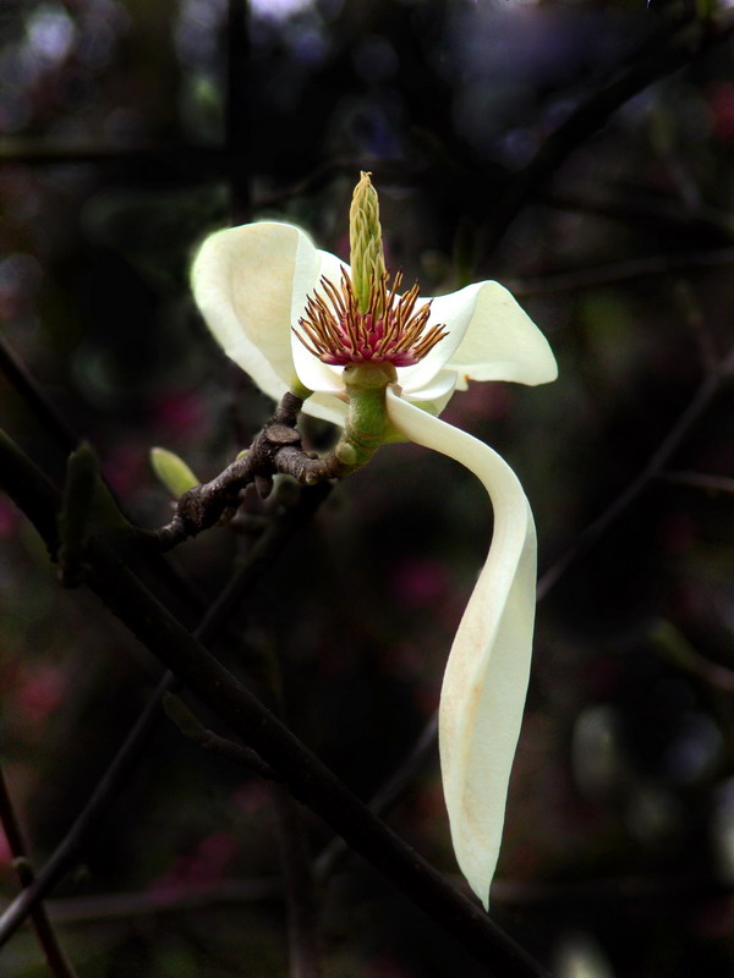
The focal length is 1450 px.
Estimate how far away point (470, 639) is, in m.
0.241
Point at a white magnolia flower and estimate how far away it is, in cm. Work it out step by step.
Position in the image: (427, 363)
Edges: (290, 226), (486, 901)
Size in the image = √((486 − 290)² + (901 − 226)²) = 703 px
Real size ≈ 12.9 cm
Depth = focal length × real size / size in the image = 1450 × 12.9 / 703 = 26.6 cm
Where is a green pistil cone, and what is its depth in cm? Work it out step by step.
Position in the image: (365, 241)
Edges: (365, 172), (366, 311)
Size in the image = √((366 − 365)² + (311 − 172)²) = 139 px
Real size ≈ 2.5 cm
Depth = focal length × real size / size in the image = 1450 × 2.5 / 139 = 26.1 cm
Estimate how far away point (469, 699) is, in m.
0.236
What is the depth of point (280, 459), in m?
0.255
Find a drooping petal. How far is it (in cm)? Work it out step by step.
Position in the image: (482, 653)
Edges: (471, 437), (486, 906)
Size in the image = √((486 − 471)² + (906 − 437)²) = 469 px
Real size ≈ 7.7 cm
Depth = focal length × real size / size in the image = 1450 × 7.7 / 469 = 23.8 cm
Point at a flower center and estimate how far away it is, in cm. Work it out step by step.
Position in the image: (368, 327)
Edges: (299, 320), (444, 329)
Size in the image = √((444 − 299)² + (329 − 320)²) = 145 px
Real size ≈ 2.7 cm
Depth = focal length × real size / size in the image = 1450 × 2.7 / 145 = 27.0 cm
